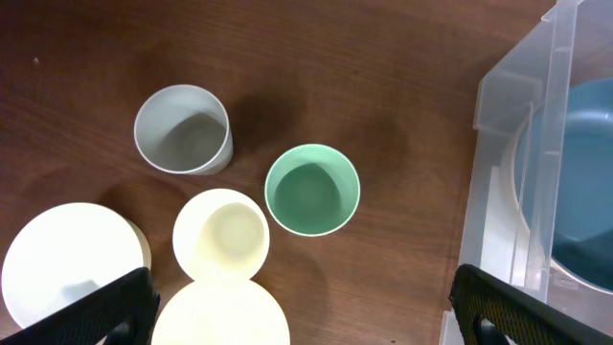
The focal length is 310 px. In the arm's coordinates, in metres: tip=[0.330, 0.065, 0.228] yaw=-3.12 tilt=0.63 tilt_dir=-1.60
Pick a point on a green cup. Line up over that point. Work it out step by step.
Green cup: at (311, 188)
Spot straight below the gripper: (296, 244)
Offset right in the picture ≈ 0.015 m
Offset up in the picture ≈ 0.060 m
Picture right, in the arm's axes = (cos(yaw), sin(yaw)) = (cos(-3.12), sin(-3.12)) = (-1.000, -0.022)
Picture up, in the arm's axes = (-sin(yaw), cos(yaw)) = (0.022, -1.000)
Move = offset right · picture right + offset up · picture up = 0.015 · (-1.000, -0.022) + 0.060 · (0.022, -1.000) = (-0.014, -0.060) m
Target = tip + move = (0.330, 0.065) + (-0.014, -0.060) = (0.316, 0.005) m
Length of the move = √((-0.014)² + (-0.060)²) = 0.062 m
Lined up to begin with (within 0.02 m)? 0.062 ≥ 0.02, so no
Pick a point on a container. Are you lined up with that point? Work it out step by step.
Container: at (560, 58)
Spot straight below the gripper: (296, 244)
Offset right in the picture ≈ 0.185 m
Offset up in the picture ≈ 0.137 m
Picture right, in the arm's axes = (cos(yaw), sin(yaw)) = (cos(-3.12), sin(-3.12)) = (-1.000, -0.022)
Picture up, in the arm's axes = (-sin(yaw), cos(yaw)) = (0.022, -1.000)
Move = offset right · picture right + offset up · picture up = 0.185 · (-1.000, -0.022) + 0.137 · (0.022, -1.000) = (-0.182, -0.141) m
Target = tip + move = (0.330, 0.065) + (-0.182, -0.141) = (0.148, -0.076) m
Length of the move = √((-0.182)² + (-0.141)²) = 0.230 m
Lined up (within 0.02 m)? 0.230 ≥ 0.02, so no
